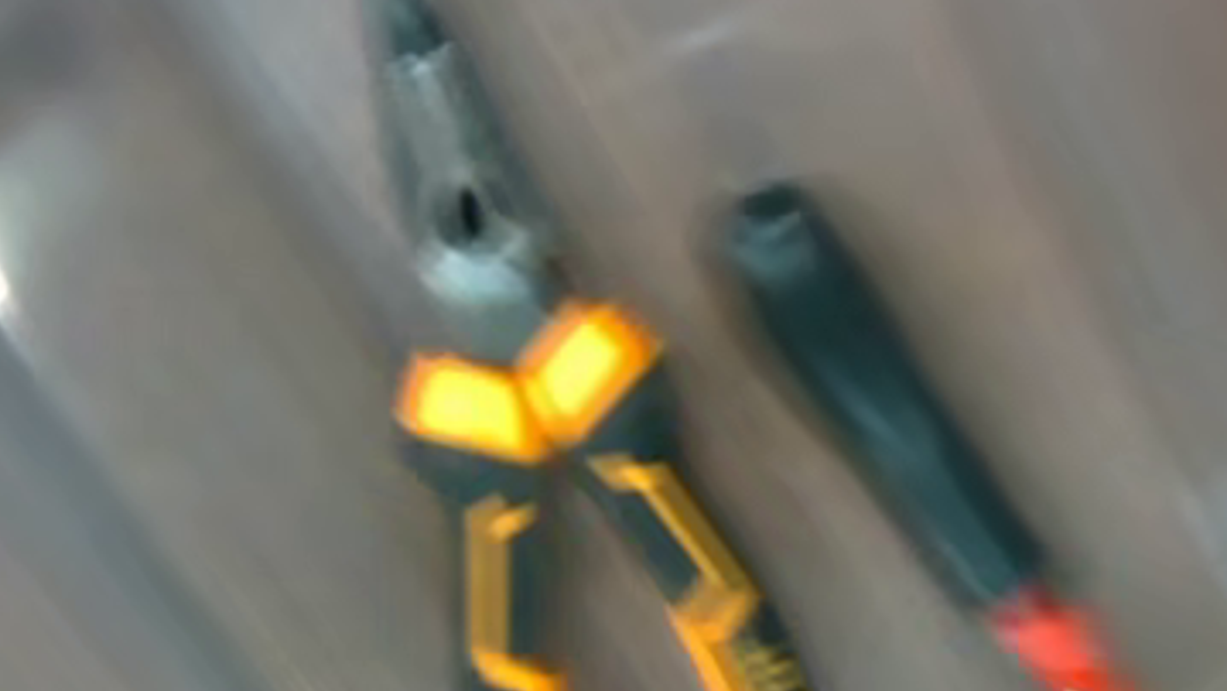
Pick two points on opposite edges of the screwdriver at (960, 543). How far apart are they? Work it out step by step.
Actual span ~ 1.6 cm
Edges: (930, 563), (1013, 510)
Span in the image = sqrt((1013 - 930)**2 + (563 - 510)**2) = 98 px
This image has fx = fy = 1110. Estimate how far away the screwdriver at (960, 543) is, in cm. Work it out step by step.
Distance from the camera = focal length * actual span / span in the image = 1110 * 1.6 / 98 = 18.1 cm
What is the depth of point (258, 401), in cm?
18.5
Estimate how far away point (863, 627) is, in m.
0.193
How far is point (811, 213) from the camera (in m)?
0.171
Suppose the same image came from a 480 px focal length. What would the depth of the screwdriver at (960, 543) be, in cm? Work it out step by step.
Distance from the camera = focal length * actual span / span in the image = 480 * 1.6 / 98 = 7.8 cm
